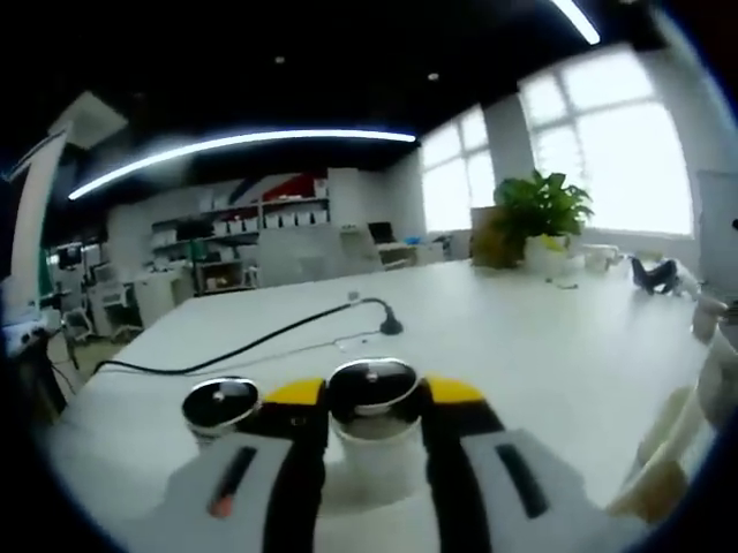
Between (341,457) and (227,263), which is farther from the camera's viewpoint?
(227,263)

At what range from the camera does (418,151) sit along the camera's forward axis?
403.3 cm

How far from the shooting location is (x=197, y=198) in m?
3.755

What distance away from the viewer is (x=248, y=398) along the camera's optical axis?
0.087 meters

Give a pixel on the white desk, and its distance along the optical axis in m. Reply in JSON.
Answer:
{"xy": [519, 346], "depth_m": 0.276}

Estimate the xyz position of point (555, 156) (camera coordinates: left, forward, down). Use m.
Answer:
(-1.827, 1.714, -1.195)

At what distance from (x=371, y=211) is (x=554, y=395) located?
17.193 ft

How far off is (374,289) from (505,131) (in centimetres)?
277.6

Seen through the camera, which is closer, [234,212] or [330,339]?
[330,339]

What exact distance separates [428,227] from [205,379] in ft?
13.817

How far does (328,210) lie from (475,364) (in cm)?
492.0

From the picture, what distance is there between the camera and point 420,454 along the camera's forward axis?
5.43 inches

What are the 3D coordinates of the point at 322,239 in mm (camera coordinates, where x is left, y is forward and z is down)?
(291, 1292, -190)

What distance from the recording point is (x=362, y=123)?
3.446 meters

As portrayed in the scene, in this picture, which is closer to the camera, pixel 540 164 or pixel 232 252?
pixel 540 164

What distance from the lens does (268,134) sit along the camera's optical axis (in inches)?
109.95

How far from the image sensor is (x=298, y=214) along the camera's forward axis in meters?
4.620

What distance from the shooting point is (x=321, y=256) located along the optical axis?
1281 mm
